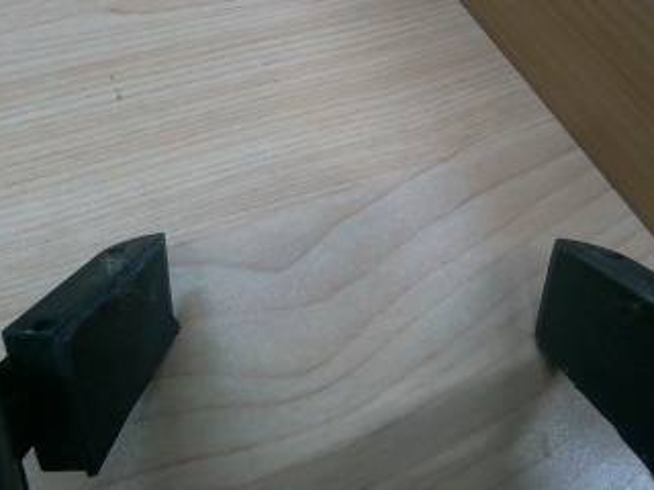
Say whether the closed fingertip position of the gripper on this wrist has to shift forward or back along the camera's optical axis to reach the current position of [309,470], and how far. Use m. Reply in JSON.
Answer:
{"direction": "back", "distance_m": 0.027}

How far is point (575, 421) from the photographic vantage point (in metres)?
0.092

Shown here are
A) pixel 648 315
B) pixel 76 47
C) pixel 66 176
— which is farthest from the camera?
pixel 76 47

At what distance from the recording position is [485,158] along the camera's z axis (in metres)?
0.121

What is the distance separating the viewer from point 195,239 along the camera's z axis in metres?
0.108

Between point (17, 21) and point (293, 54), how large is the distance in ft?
0.302

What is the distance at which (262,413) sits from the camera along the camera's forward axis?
9.1cm

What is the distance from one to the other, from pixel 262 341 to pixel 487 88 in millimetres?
98

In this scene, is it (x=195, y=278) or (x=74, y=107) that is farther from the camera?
(x=74, y=107)

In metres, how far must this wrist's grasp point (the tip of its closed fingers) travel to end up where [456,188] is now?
0.035

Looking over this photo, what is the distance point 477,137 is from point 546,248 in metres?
0.036

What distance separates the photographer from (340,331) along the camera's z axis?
0.325 feet

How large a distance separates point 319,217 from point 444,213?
3.2cm

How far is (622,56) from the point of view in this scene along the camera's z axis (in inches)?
4.10

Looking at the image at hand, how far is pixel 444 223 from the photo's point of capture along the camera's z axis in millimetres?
112

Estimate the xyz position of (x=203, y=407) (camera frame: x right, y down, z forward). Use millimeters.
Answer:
(-26, 34, 91)

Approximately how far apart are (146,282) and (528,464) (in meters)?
0.081

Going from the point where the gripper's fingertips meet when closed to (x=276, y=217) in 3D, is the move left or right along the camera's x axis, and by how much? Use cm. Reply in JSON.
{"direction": "left", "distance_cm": 1.9}

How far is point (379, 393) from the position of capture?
0.306ft

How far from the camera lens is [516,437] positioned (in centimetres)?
9.0

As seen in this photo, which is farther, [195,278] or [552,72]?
[552,72]

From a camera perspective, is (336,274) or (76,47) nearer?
(336,274)

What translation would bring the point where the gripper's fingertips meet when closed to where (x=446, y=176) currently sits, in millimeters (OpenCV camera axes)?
(25, -26, 4)

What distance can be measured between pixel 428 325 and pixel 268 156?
0.198 feet

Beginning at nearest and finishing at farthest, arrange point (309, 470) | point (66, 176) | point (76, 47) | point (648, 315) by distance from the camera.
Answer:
point (648, 315) → point (309, 470) → point (66, 176) → point (76, 47)

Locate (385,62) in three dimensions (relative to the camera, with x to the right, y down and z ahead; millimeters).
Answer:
(18, -56, 137)

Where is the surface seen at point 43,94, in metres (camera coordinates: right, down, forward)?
(-0.084, -0.044, 0.128)
